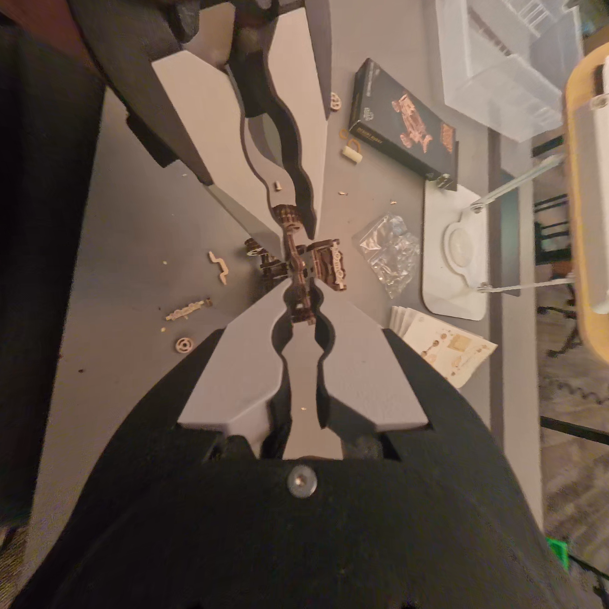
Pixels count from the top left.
What is the true 3D distance from pixel (372, 60) to pixel (212, 32)?
[A] 319 millimeters
[B] 1181 millimeters
[C] 614 millimeters
[D] 2271 millimeters
Answer:
[A] 319 millimeters
What is the true 3D distance from pixel (178, 580) to pixel (372, 479)?
[A] 18 millimeters
[B] 35 millimeters
Answer:
[B] 35 millimeters
What is the true 3D distance from pixel (61, 212) to pixel (414, 399)?
[A] 121 millimeters
[B] 258 millimeters
Answer:
[B] 258 millimeters
